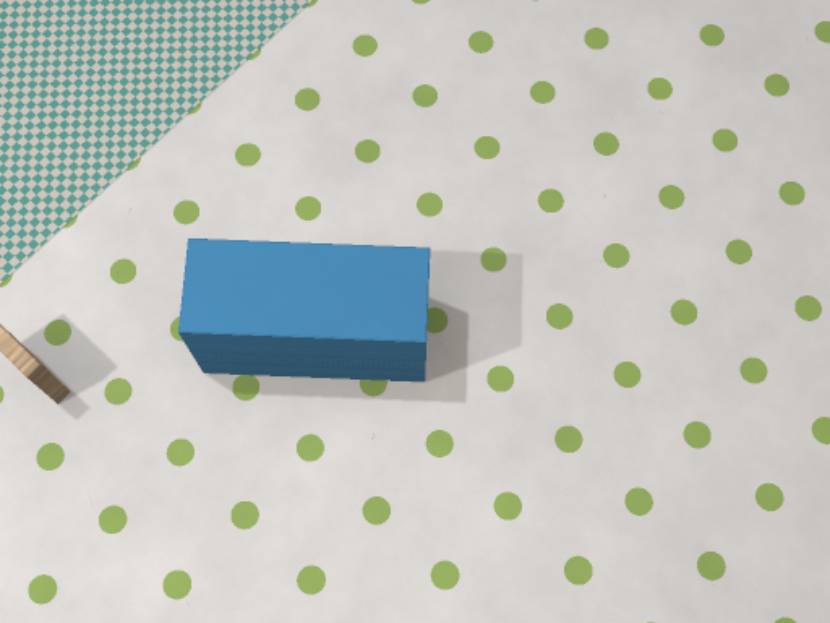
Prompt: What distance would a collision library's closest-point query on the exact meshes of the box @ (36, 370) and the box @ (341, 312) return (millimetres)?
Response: 80

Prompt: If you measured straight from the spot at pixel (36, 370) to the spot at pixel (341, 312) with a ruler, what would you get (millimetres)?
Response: 173

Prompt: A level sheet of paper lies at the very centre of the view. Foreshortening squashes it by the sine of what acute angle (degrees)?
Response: 72

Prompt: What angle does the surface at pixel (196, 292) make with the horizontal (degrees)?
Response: 0

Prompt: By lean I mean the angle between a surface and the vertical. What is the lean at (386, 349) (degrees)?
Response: 0

